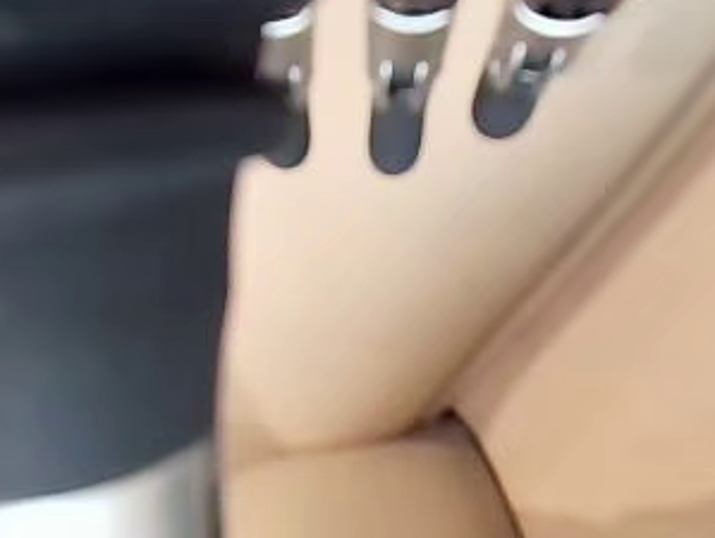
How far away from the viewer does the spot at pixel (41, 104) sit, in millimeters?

49 mm

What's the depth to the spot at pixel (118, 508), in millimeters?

61 mm

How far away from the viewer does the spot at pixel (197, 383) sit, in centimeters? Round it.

6 cm

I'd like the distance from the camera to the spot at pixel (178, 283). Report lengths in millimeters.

60 mm

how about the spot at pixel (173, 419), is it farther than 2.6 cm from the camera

yep

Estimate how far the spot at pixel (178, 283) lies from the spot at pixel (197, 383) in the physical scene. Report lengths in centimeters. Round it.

1 cm

